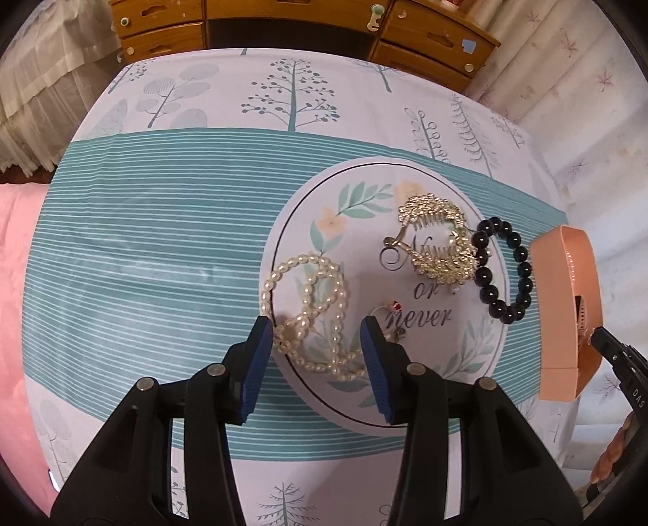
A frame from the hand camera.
What's the z-distance of the spot at (491, 311) from the camera?
Options: 22.7 centimeters | 15.7 centimeters
15.7 centimeters
Quick one: depth of the spot at (433, 200)?
Options: 17.7 centimeters | 36.1 centimeters
17.7 centimeters
the depth at the spot at (117, 345)?
Options: 23.0 centimeters | 11.2 centimeters
11.2 centimeters
Can you tell if the spot at (389, 385) is closer to the camera than the spot at (352, 349)?
Options: Yes | No
Yes
Relative to the camera, is the spot at (249, 392) farther off than the spot at (401, 308)?
Options: No | Yes
No
What distance separates the spot at (491, 311) from the spot at (401, 308)?
Options: 14.2 centimeters | 23.9 centimeters | 5.0 centimeters | 8.4 centimeters
8.4 centimeters
